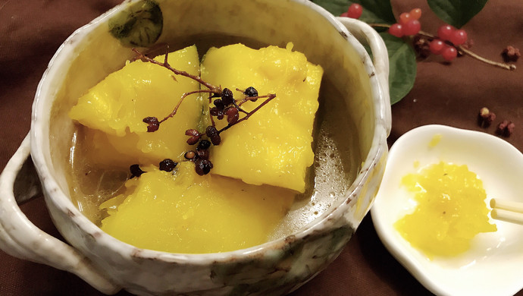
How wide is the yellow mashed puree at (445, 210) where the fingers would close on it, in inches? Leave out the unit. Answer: 1.7
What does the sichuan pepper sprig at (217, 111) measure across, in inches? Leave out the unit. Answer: 1.7
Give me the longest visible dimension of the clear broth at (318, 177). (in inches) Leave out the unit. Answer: 4.3
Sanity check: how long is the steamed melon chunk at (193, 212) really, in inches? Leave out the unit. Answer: 2.5
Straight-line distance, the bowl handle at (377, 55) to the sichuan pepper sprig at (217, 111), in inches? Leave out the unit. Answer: 2.5
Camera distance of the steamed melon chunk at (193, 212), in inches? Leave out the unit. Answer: 9.1
